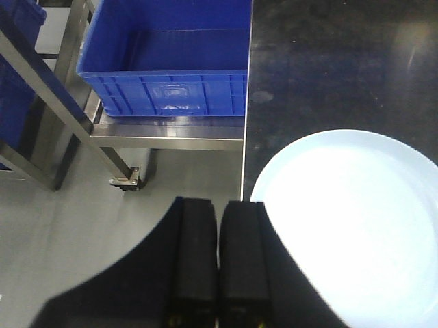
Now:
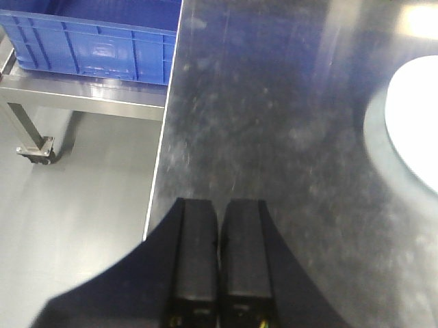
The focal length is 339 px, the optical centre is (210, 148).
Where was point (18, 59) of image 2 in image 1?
[105, 108]
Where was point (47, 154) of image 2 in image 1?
[135, 183]
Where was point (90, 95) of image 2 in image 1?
[168, 134]
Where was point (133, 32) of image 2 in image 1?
[202, 76]
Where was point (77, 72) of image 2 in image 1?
[155, 114]
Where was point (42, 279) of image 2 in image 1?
hidden
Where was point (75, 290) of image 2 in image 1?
on the gripper
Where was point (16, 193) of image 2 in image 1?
[113, 219]
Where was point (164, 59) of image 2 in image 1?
[233, 95]
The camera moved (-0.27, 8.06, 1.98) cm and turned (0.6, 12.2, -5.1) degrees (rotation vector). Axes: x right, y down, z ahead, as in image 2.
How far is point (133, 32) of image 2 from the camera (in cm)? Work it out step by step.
Same point in image 1: (202, 76)
Lens distortion: small
Corrected for the turn = (202, 76) rotated by (-0.6, -12.2, 5.1) degrees = (135, 74)
Shift in y = 74 - 32 = 42 px
Pixels from centre = 74 - 148 = -74 px
Depth = (focal length × move down - pixels from centre × move ahead) / shift = (339 × 8.06 - (-74) × 1.98) / 42 = (2732.34 - (-146.52)) / 42 = 2878.86 / 42 = 68.5 cm
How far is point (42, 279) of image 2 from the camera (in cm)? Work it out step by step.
Same point in image 1: hidden, so can't triangulate
Depth by eye ≈ 98.8 cm
